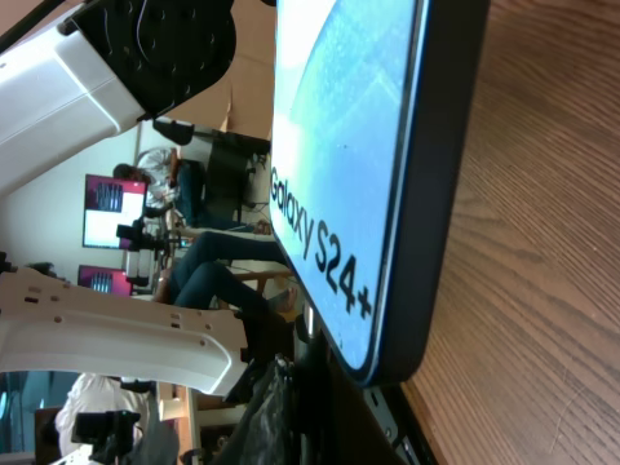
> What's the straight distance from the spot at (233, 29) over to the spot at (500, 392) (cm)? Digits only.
31
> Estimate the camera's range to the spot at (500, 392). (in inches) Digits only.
12
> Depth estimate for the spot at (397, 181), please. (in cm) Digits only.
4
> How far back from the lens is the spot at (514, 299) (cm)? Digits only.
31
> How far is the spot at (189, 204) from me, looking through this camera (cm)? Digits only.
358
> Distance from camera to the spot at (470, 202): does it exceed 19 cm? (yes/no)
Yes
